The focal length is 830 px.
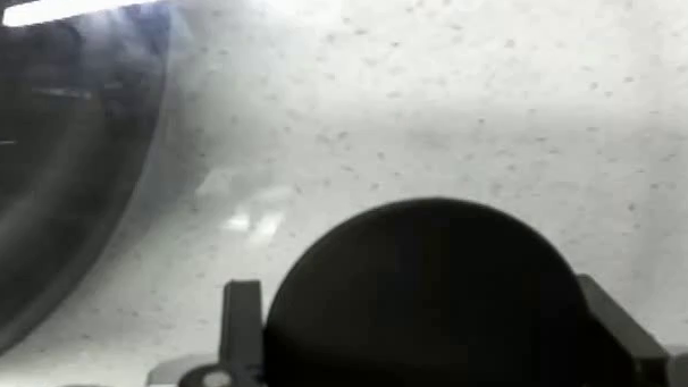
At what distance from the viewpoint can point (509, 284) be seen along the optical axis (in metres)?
0.150

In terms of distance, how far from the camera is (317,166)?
0.313 meters

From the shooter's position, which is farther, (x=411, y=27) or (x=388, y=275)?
(x=411, y=27)

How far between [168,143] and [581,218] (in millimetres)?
160

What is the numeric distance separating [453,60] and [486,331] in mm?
172

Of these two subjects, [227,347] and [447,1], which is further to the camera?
[447,1]

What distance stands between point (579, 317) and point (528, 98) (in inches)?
6.79

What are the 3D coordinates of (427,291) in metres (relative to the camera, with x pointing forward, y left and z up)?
(0.149, -0.014, -0.017)

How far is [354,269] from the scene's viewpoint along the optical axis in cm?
14.7

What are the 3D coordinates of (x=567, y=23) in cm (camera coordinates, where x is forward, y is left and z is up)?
(30.7, -7.7, 5.9)

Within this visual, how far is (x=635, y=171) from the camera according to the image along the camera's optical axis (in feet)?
1.071

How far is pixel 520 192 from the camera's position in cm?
32.5

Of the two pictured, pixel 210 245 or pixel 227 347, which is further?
pixel 210 245

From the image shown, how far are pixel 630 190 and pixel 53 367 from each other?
0.237 metres

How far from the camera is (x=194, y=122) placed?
0.304m

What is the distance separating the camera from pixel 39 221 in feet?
0.953

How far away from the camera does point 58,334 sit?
32.3 cm

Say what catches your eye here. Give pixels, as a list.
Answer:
- glass lid (409, 120)
